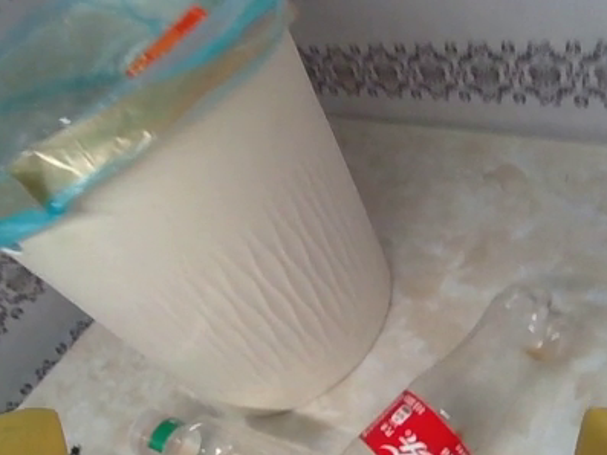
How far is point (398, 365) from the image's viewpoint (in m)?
0.49

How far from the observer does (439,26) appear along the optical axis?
0.57m

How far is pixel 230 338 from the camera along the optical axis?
42.3 centimetres

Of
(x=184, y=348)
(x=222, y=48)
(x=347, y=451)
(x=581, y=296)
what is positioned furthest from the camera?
(x=581, y=296)

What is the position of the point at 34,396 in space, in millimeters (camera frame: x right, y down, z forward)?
(-290, 182, 657)

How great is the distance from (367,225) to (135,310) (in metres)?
0.20

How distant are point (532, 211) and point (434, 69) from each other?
0.605ft

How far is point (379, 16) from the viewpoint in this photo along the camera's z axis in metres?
0.60

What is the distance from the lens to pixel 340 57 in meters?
0.68

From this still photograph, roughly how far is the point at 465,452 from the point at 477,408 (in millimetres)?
50

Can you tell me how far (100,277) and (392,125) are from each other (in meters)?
0.44

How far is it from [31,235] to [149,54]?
0.618 ft

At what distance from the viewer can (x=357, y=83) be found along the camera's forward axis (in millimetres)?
703

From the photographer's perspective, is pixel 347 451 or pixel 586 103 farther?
pixel 586 103

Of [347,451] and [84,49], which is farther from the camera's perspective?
[84,49]

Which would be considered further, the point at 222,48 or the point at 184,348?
the point at 184,348

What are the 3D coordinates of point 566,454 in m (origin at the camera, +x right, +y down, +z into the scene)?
(0.172, 0.148, 0.390)

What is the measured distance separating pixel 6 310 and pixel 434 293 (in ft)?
1.61

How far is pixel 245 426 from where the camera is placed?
0.50 meters

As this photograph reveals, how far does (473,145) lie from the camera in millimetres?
627

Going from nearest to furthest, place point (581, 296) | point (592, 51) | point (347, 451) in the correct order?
point (347, 451)
point (581, 296)
point (592, 51)

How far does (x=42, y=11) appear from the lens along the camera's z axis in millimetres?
496

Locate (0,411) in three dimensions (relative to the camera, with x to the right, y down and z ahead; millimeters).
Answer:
(-355, 216, 715)
